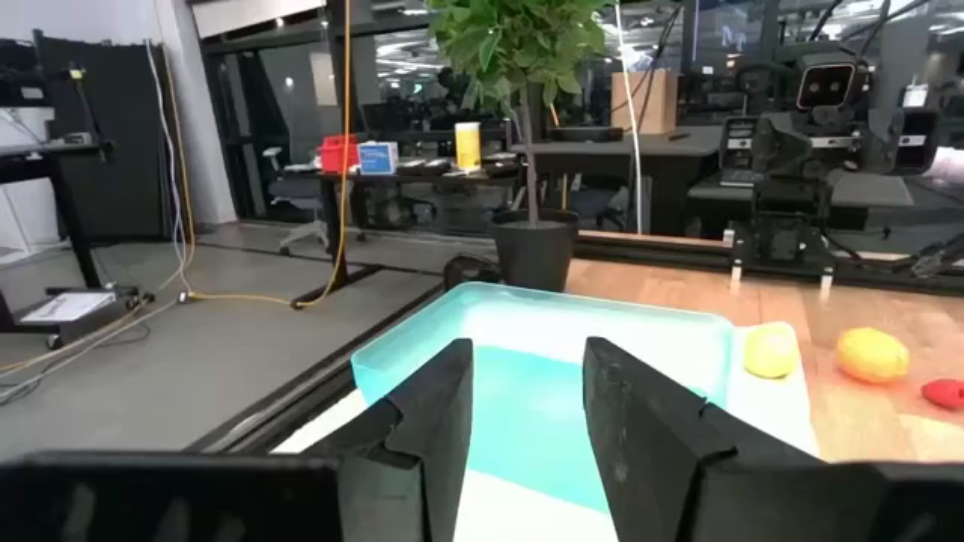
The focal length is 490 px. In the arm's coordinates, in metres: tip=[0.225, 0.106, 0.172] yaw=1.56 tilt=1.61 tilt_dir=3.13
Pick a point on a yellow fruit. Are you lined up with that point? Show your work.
Yellow fruit: at (871, 353)
Spot straight below the gripper: below the picture
Offset right in the picture ≈ 0.314 m
Offset up in the picture ≈ 0.274 m
Picture right, in the arm's axes = (cos(yaw), sin(yaw)) = (cos(1.56), sin(1.56)) = (0.011, 1.000)
Picture up, in the arm's axes = (-sin(yaw), cos(yaw)) = (-1.000, 0.011)
Move = offset right * picture right + offset up * picture up = 0.314 * (0.011, 1.000) + 0.274 * (-1.000, 0.011) = (-0.271, 0.317) m
Target = tip + move = (0.225, 0.106) + (-0.271, 0.317) = (-0.046, 0.423) m
Distance to move = sqrt((-0.271)^2 + 0.317^2) = 0.417 m
Lined up (within 0.02 m)? 0.417 >= 0.02, so no
